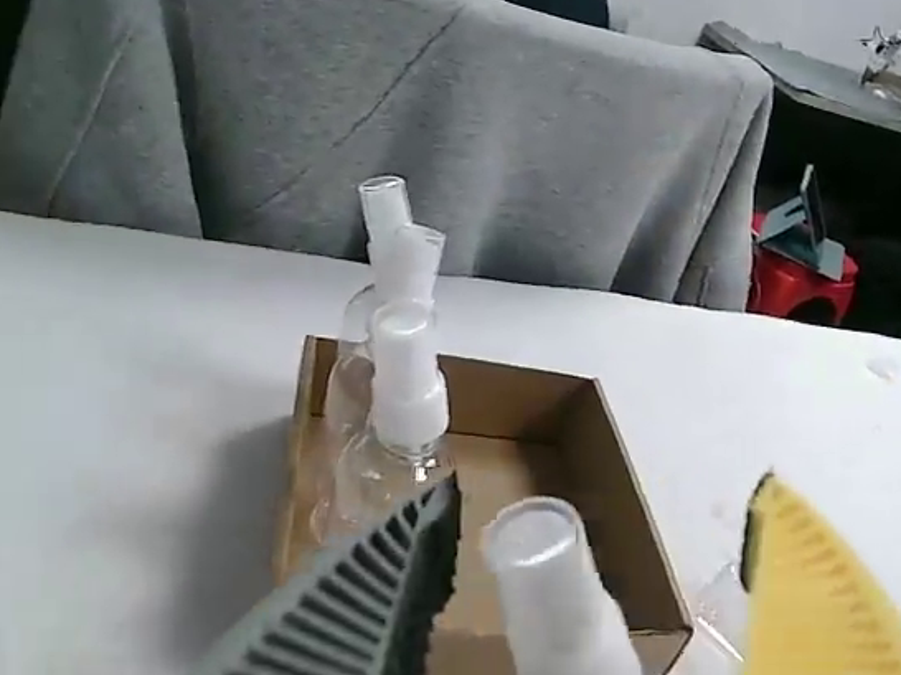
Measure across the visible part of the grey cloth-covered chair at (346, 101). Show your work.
Actual size ≈ 47.5 cm
Endpoints: (15, 55), (760, 159)
Size in pixels = √((760 - 15)² + (159 - 55)²) = 752 px
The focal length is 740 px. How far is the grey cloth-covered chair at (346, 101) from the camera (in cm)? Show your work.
Distance from the camera = focal length × actual size / size in pixels = 740 × 47.5 / 752 = 46.7 cm
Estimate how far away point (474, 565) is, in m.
0.316
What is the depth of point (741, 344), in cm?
53.1
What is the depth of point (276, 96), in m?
0.430
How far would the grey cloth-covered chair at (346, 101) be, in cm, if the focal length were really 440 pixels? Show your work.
Distance from the camera = focal length × actual size / size in pixels = 440 × 47.5 / 752 = 27.8 cm
